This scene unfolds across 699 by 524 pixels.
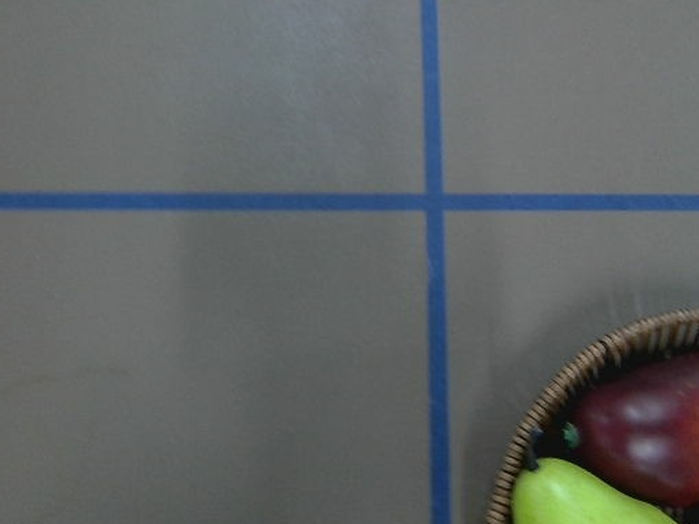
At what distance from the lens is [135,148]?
0.32m

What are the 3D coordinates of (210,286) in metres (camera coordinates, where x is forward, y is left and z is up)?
(0.313, 0.067, -0.012)

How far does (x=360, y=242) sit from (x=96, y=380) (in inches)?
5.53

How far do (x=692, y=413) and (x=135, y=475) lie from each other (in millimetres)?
242

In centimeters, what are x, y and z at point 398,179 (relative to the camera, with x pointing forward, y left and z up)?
(33.3, -2.6, 4.4)

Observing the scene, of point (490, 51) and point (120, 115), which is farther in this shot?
point (490, 51)

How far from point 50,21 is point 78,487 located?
0.23m

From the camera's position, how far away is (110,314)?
306mm

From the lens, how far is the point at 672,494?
25.0cm

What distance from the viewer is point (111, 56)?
328 mm

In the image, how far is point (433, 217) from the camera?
1.087 feet

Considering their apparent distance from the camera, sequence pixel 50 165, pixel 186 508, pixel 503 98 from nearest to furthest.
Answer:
pixel 186 508 → pixel 50 165 → pixel 503 98

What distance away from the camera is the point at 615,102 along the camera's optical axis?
35.4cm

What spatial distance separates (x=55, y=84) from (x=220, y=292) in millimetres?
134

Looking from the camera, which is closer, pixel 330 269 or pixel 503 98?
pixel 330 269

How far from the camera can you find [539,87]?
1.150 ft

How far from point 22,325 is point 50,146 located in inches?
3.46

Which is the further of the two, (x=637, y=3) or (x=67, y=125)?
(x=637, y=3)

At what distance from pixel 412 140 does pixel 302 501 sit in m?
0.19

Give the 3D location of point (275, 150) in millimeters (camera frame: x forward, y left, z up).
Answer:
(329, 38, 58)

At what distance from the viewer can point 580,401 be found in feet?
0.87

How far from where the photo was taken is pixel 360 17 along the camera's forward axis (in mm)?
346

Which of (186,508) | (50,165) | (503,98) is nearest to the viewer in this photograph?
(186,508)
